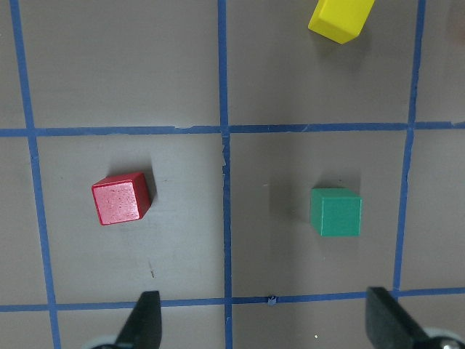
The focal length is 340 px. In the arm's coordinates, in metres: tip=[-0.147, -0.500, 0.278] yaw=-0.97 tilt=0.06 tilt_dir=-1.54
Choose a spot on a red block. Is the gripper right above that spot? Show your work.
Red block: pixel (121, 199)
Spot straight below the gripper: (233, 187)
Offset right in the image ≈ -0.131 m
Offset up in the image ≈ 0.000 m
Image right, in the arm's axes = (cos(yaw), sin(yaw)) = (cos(-0.97), sin(-0.97)) = (0.565, -0.825)
Image up, in the arm's axes = (-sin(yaw), cos(yaw)) = (0.825, 0.565)
Move = offset right · image right + offset up · image up = -0.131 · (0.565, -0.825) + 0.000 · (0.825, 0.565) = (-0.074, 0.108) m
Goal = tip + move = (-0.147, -0.500) + (-0.074, 0.108) = (-0.221, -0.392) m
Length of the move = √((-0.074)² + 0.108²) = 0.131 m
Lined up (within 0.02 m)? 0.131 ≥ 0.02, so no
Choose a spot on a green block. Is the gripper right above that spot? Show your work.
Green block: pixel (336, 207)
Spot straight below the gripper: (233, 187)
Offset right in the image ≈ 0.120 m
Offset up in the image ≈ -0.018 m
Image right, in the arm's axes = (cos(yaw), sin(yaw)) = (cos(-0.97), sin(-0.97)) = (0.565, -0.825)
Image up, in the arm's axes = (-sin(yaw), cos(yaw)) = (0.825, 0.565)
Move = offset right · image right + offset up · image up = 0.120 · (0.565, -0.825) + (-0.018) · (0.825, 0.565) = (0.053, -0.109) m
Goal = tip + move = (-0.147, -0.500) + (0.053, -0.109) = (-0.094, -0.609) m
Length of the move = √(0.053² + (-0.109)²) = 0.121 m
Lined up (within 0.02 m)? 0.121 ≥ 0.02, so no
